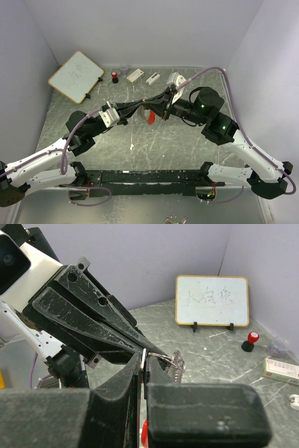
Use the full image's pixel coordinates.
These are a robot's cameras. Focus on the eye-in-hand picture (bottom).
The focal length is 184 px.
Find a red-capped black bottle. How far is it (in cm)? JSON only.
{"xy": [250, 341], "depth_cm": 65.1}
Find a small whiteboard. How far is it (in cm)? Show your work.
Position in the image: (212, 299)
Edge pixels: (175, 299), (249, 301)
Apparent size = sqrt((249 - 175)^2 + (301 - 299)^2) = 74 px
Physical size: about 30.5 cm
Depth = focal length * physical size / apparent size = 184 * 30.5 / 74 = 75.8 cm
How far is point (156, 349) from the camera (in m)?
0.167
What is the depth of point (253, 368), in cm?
63.2
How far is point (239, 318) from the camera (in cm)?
74.5
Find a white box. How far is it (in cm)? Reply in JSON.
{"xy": [280, 369], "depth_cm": 58.8}
